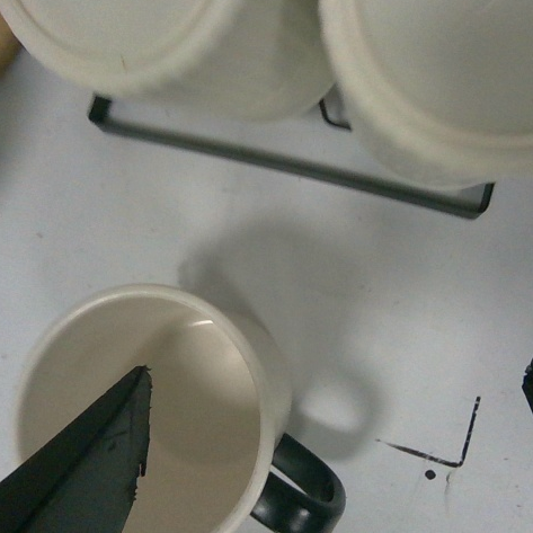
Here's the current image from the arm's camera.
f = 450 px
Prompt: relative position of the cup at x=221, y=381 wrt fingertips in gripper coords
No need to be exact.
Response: I'd say 4 centimeters to the left, 10 centimeters down and 10 centimeters forward.

